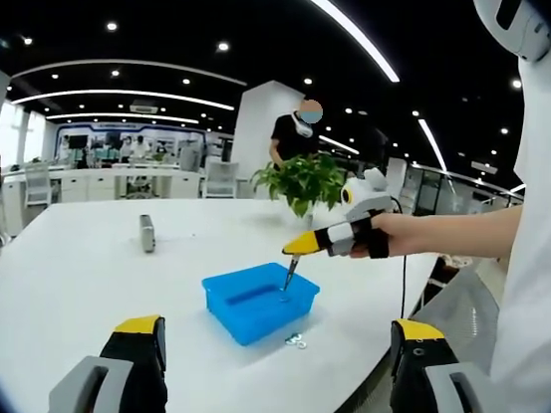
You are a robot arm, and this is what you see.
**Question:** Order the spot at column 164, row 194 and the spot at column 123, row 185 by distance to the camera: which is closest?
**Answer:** the spot at column 164, row 194

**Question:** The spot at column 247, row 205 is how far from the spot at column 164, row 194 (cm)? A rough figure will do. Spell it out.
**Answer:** two hundred twelve centimetres

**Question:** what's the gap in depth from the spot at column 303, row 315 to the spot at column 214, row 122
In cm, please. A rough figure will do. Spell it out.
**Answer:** five hundred five centimetres

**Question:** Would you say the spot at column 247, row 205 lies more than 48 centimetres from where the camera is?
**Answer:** yes

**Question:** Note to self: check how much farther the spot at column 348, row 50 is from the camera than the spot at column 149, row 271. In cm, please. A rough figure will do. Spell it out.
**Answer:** one hundred sixty-six centimetres

